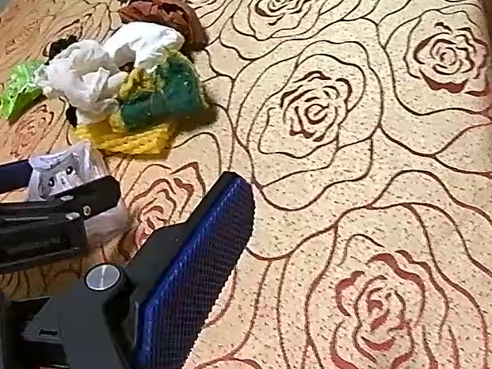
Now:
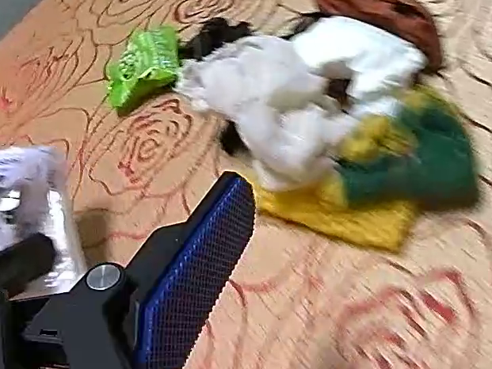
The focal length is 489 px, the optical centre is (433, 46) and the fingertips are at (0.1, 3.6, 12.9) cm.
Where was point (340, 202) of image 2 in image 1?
[121, 125]
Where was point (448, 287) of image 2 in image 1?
[190, 172]
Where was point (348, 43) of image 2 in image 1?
[133, 35]
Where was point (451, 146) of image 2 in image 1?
[182, 81]
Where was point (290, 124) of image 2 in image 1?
[87, 79]
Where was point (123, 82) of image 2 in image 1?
[10, 101]
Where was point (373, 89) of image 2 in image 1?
[145, 58]
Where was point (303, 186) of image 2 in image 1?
[100, 119]
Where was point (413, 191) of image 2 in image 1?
[165, 114]
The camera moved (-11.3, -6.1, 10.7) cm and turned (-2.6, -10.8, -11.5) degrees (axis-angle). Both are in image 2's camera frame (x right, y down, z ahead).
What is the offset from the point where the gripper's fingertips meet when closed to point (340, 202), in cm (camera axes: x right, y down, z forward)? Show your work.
Same point in image 1: (121, 125)
Lens distortion: large, but it has little effect on this depth
Corrected for the turn = (121, 125) rotated by (2.6, 10.8, 11.5) degrees = (232, 47)
Disparity in y = 47 − 202 = -155 px
Pixels from centre = 47 − 46 = 1 px
Depth = (focal length × move down − pixels from centre × move ahead) / disparity = (489 × (-6.1) − 1 × 10.7) / (-155) = (-2982.9 − 10.7) / (-155) = -2993.6 / (-155) = 19.3 cm
Right of the camera ≈ -3.9 cm
Down from the camera ≈ 6.4 cm
Offset = (right, down, depth) − fingertips = (-3.9, 6.4, 19.3) − (0.1, 3.6, 12.9) = (-4.0, 2.8, 6.4) cm
Between the fingers? no
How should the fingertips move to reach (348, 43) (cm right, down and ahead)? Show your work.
Same point in image 1: (133, 35)
Lens distortion: too large to triangulate
Depth by eye ≈ 24.2 cm
Right of the camera = (x − centre x) × depth / focal length = (348 − 433) × 24.2 / 489 = -4.2 cm
Down from the camera = (y − centre y) × depth / focal length = (43 − 46) × 24.2 / 489 = -0.1 cm
Offset = (right, down, depth) − fingertips = (-4.2, -0.1, 24.2) − (0.1, 3.6, 12.9) = (-4.3, -3.7, 11.3) cm
Between the fingers? no
